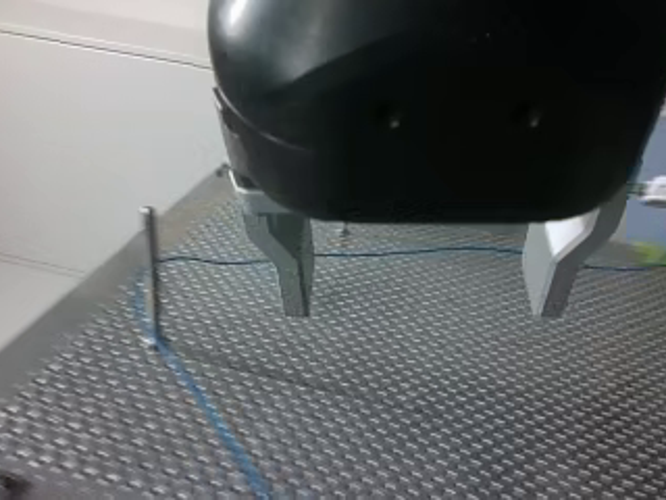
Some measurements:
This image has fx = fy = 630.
What's the depth of pixel (111, 469) in this frame in centimetres? Answer: 52.9
Estimate how far from the lens pixel (28, 101) is. Report lengths in centimetres. Answer: 168.6
Pixel (388, 246) and pixel (548, 401): which is further from the camera? Answer: pixel (388, 246)
what depth is pixel (223, 211) at
Report lengths in centimetres. Answer: 94.6
Estimate the camera's range to pixel (240, 436). Report lengths in centimetres. Answer: 57.1
Find the depth of pixel (298, 376). Report lengths in centimetres. Answer: 64.7
In three-dimensional space, how far apart are pixel (298, 376) and pixel (28, 101) in centimetres? Answer: 137.2
